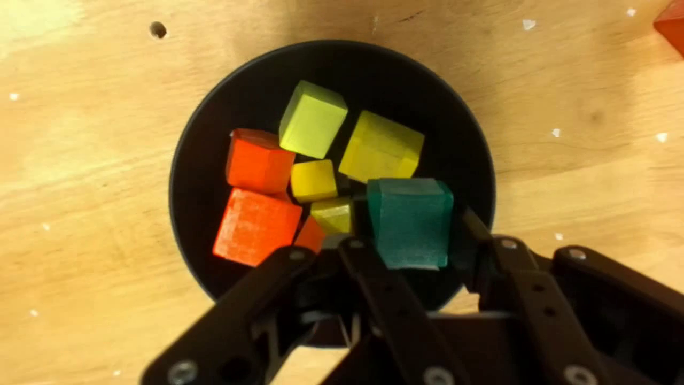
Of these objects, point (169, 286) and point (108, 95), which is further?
point (169, 286)

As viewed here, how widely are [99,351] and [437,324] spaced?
31.4 cm

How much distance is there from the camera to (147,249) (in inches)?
11.03

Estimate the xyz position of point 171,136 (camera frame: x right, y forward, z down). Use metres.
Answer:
(-0.113, 0.256, -0.038)

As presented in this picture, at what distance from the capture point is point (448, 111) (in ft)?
0.670

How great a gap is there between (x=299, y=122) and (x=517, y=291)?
148 mm

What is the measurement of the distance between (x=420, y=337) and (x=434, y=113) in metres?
0.163

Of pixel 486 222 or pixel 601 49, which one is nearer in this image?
pixel 486 222

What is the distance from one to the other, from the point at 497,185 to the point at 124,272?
27.4 centimetres

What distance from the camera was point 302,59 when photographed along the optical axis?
204mm

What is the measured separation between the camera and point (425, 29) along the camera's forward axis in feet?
0.786

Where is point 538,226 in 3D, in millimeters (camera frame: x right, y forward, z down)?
(141, 283, 23)

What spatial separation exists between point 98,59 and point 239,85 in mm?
111

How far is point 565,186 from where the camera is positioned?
274 millimetres

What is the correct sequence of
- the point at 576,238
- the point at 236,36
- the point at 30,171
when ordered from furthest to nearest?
1. the point at 576,238
2. the point at 30,171
3. the point at 236,36

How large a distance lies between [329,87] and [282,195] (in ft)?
0.232

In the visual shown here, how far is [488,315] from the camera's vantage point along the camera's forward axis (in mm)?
97

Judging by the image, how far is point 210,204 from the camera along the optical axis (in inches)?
9.12

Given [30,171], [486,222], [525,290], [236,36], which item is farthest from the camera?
[30,171]

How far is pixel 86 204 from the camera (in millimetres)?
269

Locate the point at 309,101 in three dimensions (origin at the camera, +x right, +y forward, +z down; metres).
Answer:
(-0.018, 0.207, -0.049)

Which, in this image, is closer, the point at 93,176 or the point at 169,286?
the point at 93,176

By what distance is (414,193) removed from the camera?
0.159 m
